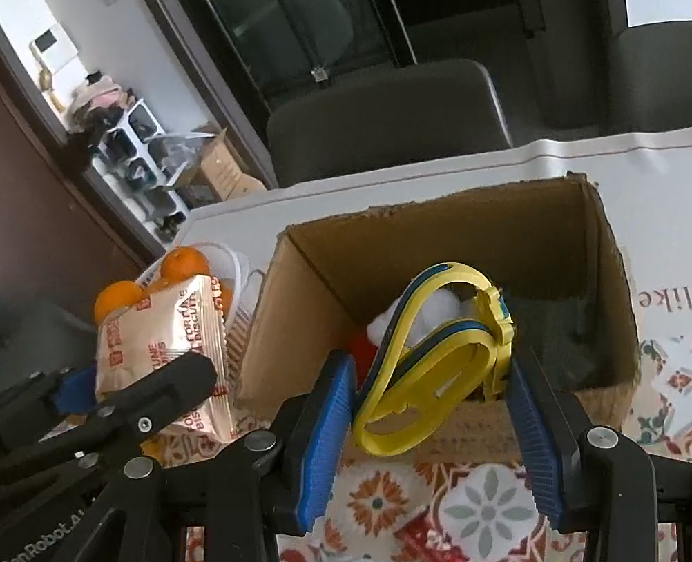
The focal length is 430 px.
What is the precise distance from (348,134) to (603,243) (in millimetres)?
452

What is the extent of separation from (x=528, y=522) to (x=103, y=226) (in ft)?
7.093

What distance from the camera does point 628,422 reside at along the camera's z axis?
0.262m

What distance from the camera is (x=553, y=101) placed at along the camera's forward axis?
55.84 inches

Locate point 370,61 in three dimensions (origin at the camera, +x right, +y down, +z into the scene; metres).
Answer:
(0.063, -0.783, 1.387)

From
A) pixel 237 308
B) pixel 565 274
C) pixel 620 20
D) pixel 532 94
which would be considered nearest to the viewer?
pixel 565 274

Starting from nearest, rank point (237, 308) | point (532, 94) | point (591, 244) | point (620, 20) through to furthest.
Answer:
1. point (591, 244)
2. point (237, 308)
3. point (620, 20)
4. point (532, 94)

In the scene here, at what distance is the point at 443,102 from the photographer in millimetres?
518

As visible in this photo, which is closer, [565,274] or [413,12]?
[565,274]

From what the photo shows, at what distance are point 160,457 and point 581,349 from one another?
18.46 inches

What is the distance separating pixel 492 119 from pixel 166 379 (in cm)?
50.8

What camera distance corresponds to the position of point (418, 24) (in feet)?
9.008

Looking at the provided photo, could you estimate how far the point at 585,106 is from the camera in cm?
137.9

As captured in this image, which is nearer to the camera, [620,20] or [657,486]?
[657,486]

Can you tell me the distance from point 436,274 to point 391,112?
502mm

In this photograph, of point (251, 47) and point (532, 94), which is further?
point (532, 94)

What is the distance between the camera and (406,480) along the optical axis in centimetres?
32.4

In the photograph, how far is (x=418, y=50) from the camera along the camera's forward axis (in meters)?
2.521

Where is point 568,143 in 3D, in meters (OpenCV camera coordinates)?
(0.279, -0.176, 0.469)

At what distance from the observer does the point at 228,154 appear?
1734mm

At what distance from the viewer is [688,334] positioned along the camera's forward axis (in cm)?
27.1

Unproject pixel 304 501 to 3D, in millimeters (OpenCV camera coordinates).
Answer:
(-9, 39, 69)

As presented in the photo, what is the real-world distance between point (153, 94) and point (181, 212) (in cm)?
55.5
